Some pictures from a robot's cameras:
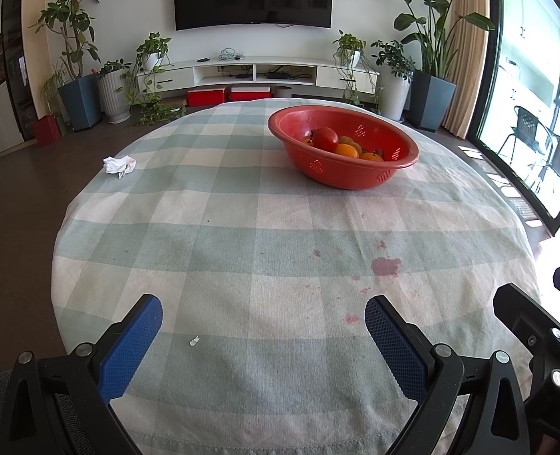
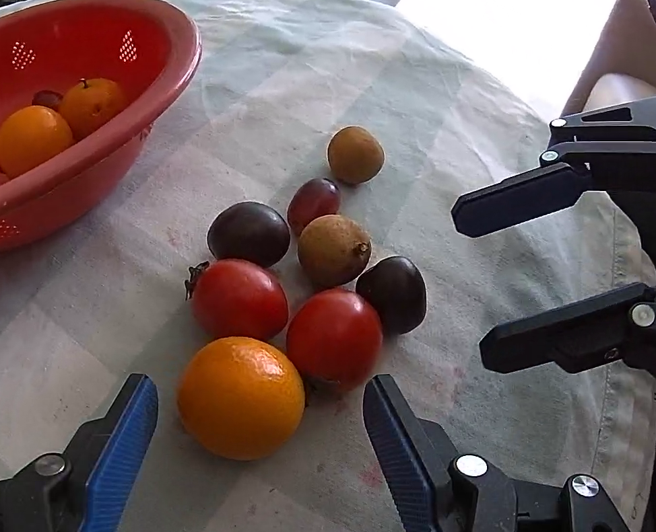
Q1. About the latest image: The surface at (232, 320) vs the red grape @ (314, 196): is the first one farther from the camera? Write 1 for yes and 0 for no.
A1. 0

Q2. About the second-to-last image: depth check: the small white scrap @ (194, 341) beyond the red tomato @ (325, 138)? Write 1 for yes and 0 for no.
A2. 0

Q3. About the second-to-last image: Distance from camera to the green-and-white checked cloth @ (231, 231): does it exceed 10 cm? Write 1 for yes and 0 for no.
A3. 1

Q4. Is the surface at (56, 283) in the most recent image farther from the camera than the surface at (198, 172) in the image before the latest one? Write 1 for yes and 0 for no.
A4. 0

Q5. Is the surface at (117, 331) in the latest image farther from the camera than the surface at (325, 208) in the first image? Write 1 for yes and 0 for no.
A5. 0

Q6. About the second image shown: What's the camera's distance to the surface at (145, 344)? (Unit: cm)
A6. 13.8 cm.

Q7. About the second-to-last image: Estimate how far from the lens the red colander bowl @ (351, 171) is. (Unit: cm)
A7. 24.6 cm.

